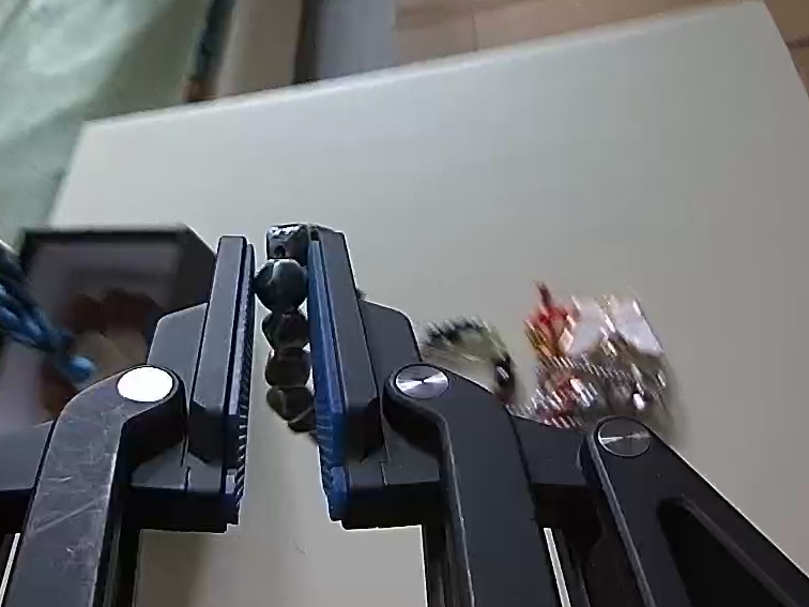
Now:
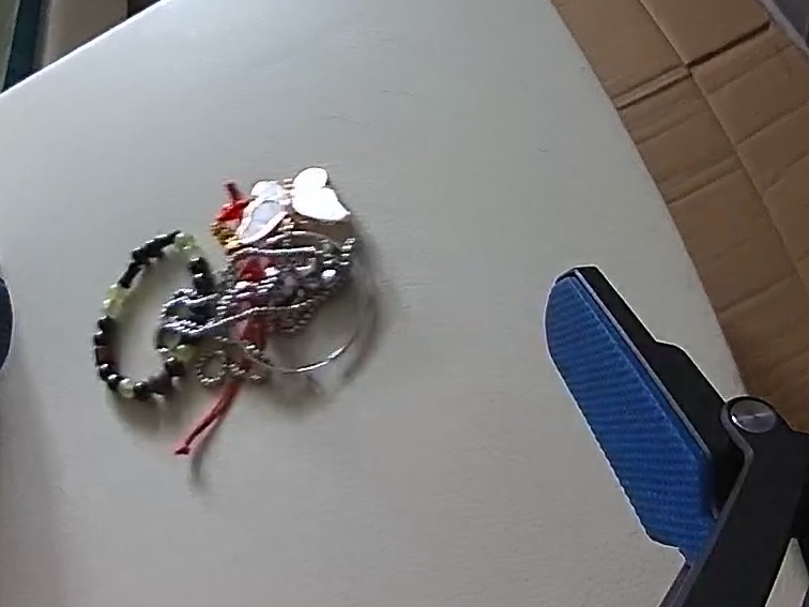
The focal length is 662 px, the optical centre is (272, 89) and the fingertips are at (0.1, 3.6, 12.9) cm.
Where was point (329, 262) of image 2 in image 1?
[640, 390]
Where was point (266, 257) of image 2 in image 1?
[586, 373]
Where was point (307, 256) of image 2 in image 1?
[623, 380]
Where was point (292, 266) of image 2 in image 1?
[608, 386]
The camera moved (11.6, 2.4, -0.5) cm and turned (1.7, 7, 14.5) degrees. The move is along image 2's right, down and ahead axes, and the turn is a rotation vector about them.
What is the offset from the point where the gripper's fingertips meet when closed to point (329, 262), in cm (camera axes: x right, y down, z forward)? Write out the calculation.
In image 1: (640, 390)
Lens distortion: too large to triangulate
Depth ~ 21.6 cm
Right of the camera ~ 1.9 cm
Down from the camera ~ 5.8 cm
From the fingertips = (right, down, depth) - fingertips = (1.9, 5.8, 21.6) - (0.1, 3.6, 12.9) = (1.8, 2.2, 8.7) cm
If I closed now, would that point be between the fingertips? no
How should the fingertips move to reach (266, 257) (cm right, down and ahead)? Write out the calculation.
In image 1: (586, 373)
Lens distortion: too large to triangulate
Depth ~ 22.8 cm
Right of the camera = (x - centre x) * depth / focal length = (266 - 272) * 22.8 / 662 = -0.2 cm
Down from the camera = (y - centre y) * depth / focal length = (257 - 89) * 22.8 / 662 = 5.8 cm
From the fingertips = (right, down, depth) - fingertips = (-0.2, 5.8, 22.8) - (0.1, 3.6, 12.9) = (-0.3, 2.2, 9.9) cm
If I closed now, would that point be between the fingertips? no
